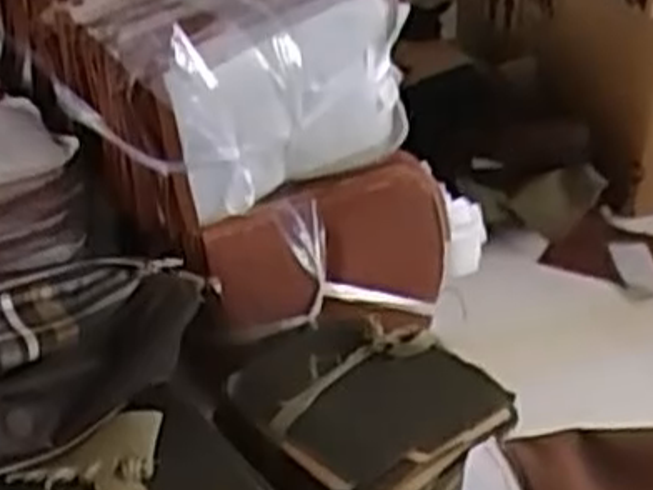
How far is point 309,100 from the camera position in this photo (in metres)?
0.725

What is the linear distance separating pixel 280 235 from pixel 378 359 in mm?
112

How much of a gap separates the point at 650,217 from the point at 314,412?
0.465m

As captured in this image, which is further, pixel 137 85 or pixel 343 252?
pixel 343 252

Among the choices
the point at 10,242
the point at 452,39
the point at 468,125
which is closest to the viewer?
the point at 10,242

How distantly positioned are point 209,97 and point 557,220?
1.287ft

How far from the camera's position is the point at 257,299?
753 millimetres

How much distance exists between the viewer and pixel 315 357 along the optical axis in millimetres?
693

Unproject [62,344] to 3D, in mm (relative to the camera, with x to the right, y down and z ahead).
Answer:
(-152, 57, 627)

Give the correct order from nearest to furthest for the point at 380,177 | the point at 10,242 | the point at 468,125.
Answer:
1. the point at 10,242
2. the point at 380,177
3. the point at 468,125

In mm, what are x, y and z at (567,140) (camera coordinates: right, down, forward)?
(199, -86, 932)

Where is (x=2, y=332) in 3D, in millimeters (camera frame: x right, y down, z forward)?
(-190, 52, 636)

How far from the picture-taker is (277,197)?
766mm

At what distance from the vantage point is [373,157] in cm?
78.8

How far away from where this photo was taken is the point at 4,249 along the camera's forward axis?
0.714 m

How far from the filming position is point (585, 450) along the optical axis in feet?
1.774

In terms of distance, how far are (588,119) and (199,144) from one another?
375 millimetres

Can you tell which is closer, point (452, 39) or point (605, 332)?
point (605, 332)

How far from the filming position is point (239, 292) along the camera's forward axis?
74.9 cm

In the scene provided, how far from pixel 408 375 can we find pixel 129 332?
18.2cm

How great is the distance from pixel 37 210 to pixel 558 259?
0.461 metres

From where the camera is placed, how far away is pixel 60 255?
0.742 m
